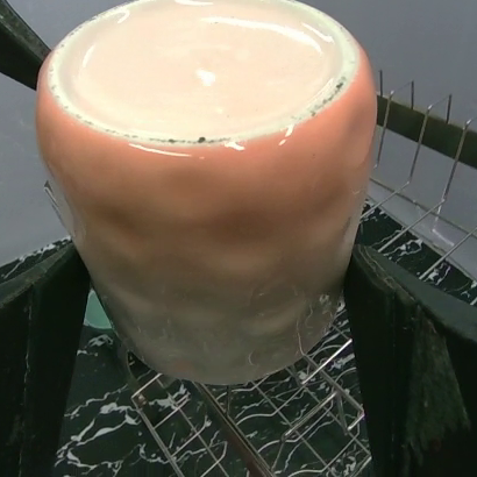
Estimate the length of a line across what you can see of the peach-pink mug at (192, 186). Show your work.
Real span ≈ 7.2 cm
Edges: (50, 186), (365, 186)
Span in the image = 365 − 50 = 315 px
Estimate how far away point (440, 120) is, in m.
0.337
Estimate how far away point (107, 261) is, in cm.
10.6
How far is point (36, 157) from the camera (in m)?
0.768
